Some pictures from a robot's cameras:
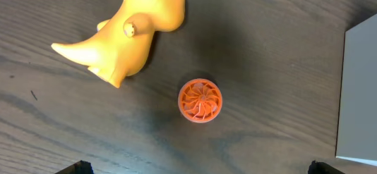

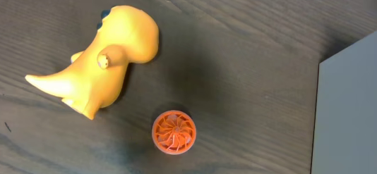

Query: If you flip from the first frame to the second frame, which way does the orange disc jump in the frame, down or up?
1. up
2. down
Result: 2. down
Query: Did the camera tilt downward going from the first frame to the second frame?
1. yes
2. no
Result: 2. no
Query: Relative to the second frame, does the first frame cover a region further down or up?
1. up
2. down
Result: 2. down
